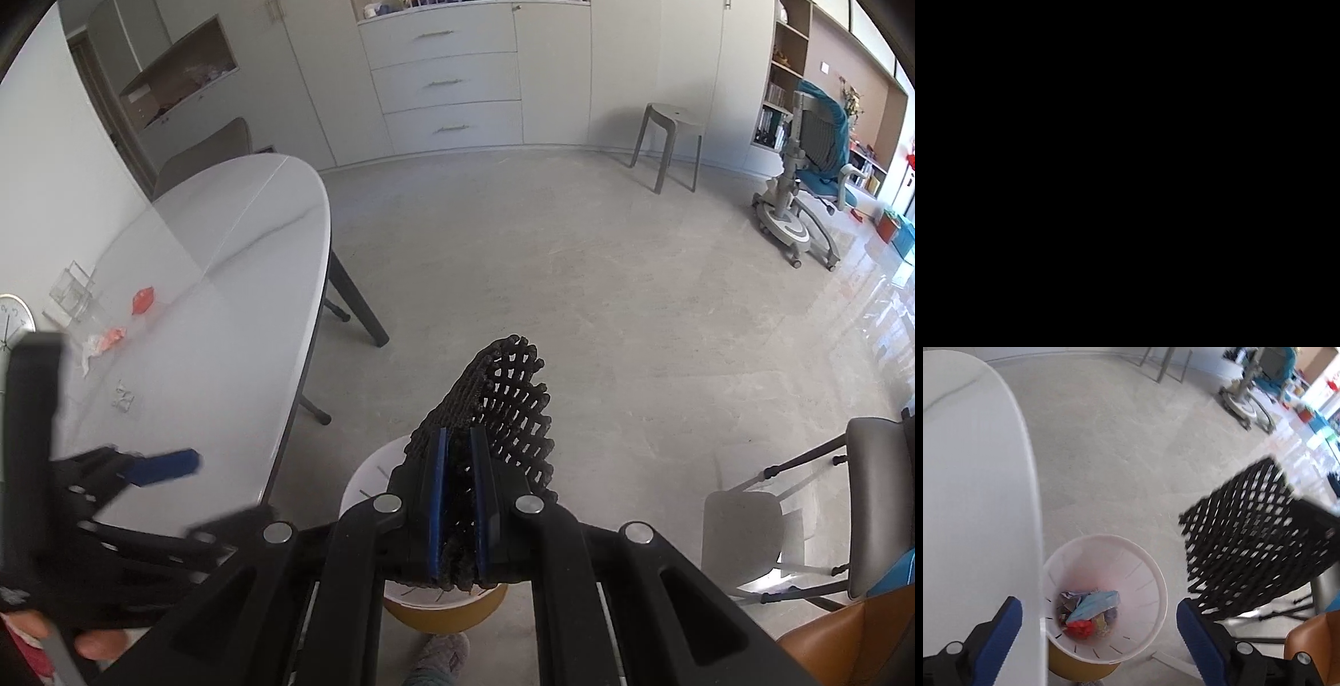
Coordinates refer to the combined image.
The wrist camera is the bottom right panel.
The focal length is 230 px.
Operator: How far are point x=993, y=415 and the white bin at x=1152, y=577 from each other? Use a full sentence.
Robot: From point x=993, y=415 to the white bin at x=1152, y=577 it is 40.3 centimetres.
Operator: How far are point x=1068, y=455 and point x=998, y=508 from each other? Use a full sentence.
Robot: From point x=1068, y=455 to point x=998, y=508 it is 102.0 centimetres.
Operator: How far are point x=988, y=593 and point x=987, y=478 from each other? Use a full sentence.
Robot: From point x=988, y=593 to point x=987, y=478 it is 11.7 centimetres.
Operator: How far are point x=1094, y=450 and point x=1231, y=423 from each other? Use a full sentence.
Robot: From point x=1094, y=450 to point x=1231, y=423 it is 132.1 centimetres.
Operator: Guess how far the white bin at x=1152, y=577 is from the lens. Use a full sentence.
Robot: From where the picture was taken, the white bin at x=1152, y=577 is about 45.9 centimetres away.
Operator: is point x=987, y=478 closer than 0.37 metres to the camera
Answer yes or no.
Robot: Yes.
